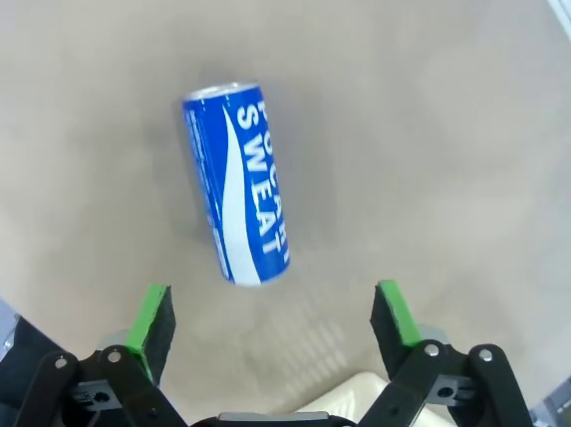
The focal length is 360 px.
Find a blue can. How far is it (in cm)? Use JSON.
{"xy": [226, 117], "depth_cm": 20.3}
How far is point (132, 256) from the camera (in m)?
0.297
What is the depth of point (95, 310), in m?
0.324
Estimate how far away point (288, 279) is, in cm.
29.9
